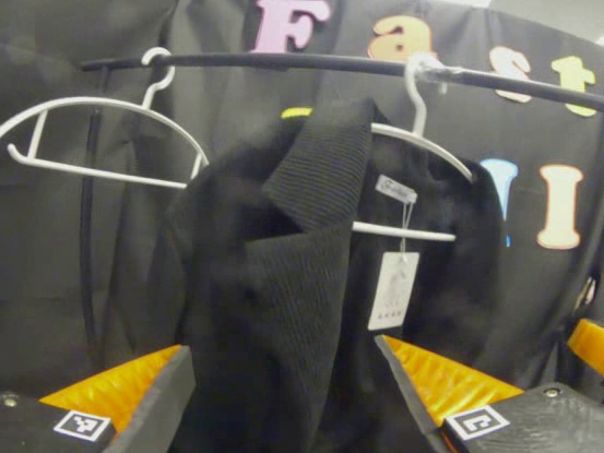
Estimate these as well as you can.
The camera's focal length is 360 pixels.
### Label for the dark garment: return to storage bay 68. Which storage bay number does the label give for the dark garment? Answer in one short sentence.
The label says storage bay 68.

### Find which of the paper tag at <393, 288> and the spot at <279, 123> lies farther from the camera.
paper tag at <393, 288>

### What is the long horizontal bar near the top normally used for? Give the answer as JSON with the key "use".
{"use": "hanging clothes"}

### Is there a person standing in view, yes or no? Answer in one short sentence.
No, there is no person in view.

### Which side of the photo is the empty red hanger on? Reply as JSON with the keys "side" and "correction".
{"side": "left", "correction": "The empty hanger is white, not red."}

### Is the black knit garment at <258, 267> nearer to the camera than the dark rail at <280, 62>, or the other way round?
black knit garment

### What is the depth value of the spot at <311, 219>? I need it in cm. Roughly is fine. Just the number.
21

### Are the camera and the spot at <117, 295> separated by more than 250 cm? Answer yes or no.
No.

